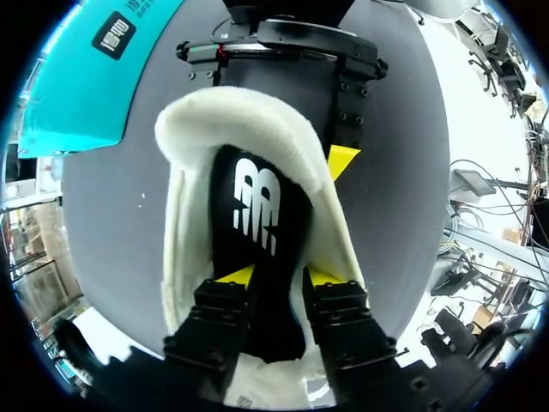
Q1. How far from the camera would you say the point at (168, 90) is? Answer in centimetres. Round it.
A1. 14cm

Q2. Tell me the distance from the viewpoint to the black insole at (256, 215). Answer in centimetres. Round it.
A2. 11cm

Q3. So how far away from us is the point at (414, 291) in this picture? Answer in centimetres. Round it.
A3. 16cm

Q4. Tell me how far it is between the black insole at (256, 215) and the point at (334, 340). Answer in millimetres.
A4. 79mm

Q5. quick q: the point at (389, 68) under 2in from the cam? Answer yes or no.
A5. no

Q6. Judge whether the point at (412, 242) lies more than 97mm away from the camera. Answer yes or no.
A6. yes

